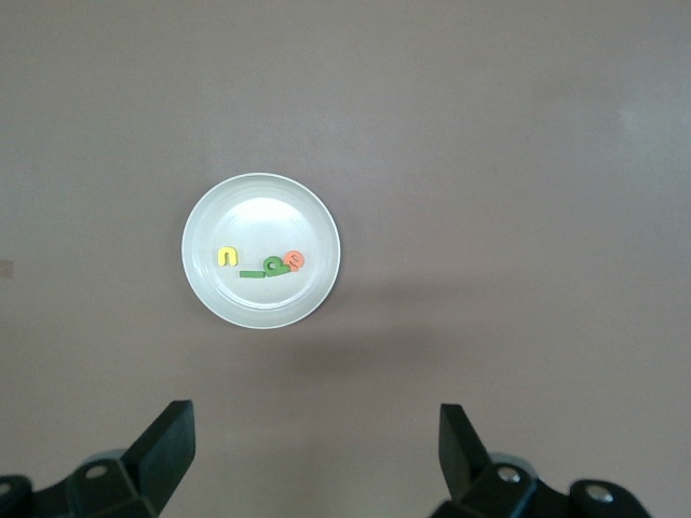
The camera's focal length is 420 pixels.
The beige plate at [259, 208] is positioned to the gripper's left.
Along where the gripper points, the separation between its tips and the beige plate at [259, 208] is 39 centimeters.
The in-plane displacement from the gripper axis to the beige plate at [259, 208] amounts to 10 centimeters left and 8 centimeters up.
